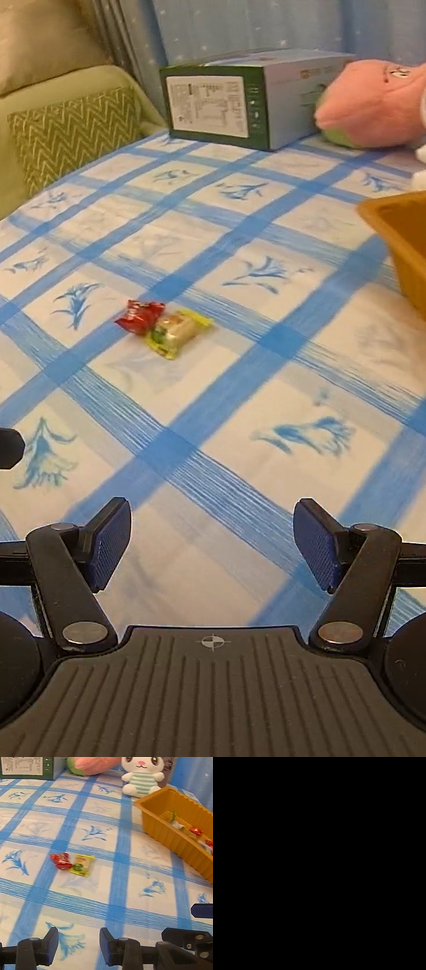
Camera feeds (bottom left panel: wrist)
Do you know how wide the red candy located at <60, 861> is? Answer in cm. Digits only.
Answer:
2.5
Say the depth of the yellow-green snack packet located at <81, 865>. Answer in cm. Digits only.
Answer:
28.7
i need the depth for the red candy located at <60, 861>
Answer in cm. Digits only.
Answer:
28.5
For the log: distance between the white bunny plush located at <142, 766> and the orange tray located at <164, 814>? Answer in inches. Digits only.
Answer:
5.9
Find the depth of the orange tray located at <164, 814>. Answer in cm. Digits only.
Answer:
41.9
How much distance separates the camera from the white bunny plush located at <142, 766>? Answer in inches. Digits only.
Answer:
15.4
